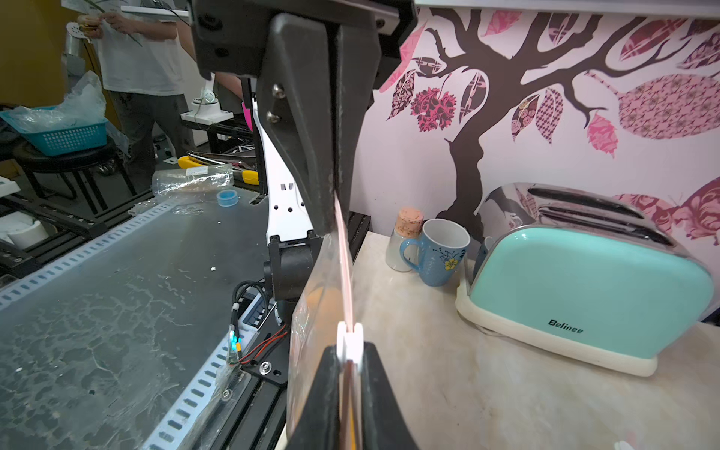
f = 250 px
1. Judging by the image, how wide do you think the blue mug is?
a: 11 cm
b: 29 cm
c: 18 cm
a
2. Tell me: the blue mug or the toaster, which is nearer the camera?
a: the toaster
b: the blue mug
a
